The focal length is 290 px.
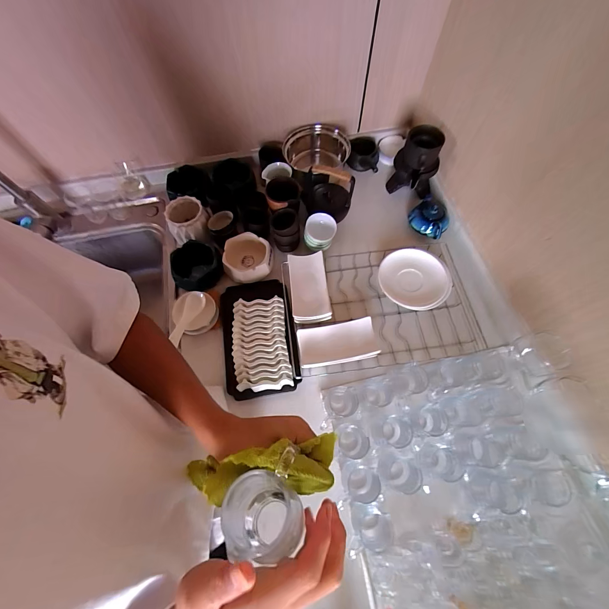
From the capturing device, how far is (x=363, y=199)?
78.7cm

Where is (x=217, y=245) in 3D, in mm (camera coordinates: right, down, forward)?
(-210, -141, 688)

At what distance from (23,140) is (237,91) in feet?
1.763

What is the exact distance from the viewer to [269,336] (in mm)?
569

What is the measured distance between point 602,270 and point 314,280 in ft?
1.508

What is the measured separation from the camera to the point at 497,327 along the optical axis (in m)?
0.613

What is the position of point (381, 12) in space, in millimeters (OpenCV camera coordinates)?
(159, -602, 598)

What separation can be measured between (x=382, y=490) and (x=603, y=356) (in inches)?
15.37

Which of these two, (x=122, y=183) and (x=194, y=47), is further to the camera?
(x=122, y=183)

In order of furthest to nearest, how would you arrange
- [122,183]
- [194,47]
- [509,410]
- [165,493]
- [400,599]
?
1. [122,183]
2. [194,47]
3. [509,410]
4. [400,599]
5. [165,493]

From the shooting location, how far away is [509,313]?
59.9cm

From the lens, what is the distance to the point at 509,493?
0.464 meters

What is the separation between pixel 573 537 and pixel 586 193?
543 mm

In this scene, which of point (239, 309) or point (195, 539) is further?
point (239, 309)

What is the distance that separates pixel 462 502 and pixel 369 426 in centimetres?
18.9

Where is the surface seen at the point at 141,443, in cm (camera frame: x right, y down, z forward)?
(-15.2, 13.0, 26.3)

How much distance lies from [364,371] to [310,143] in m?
0.627

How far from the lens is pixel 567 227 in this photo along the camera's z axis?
1.507 ft

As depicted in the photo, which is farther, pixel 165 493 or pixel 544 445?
pixel 544 445

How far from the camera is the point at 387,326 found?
617 millimetres

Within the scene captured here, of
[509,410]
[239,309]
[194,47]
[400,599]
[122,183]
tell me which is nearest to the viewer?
[400,599]

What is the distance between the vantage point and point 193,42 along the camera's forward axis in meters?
0.682

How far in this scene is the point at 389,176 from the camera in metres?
0.786
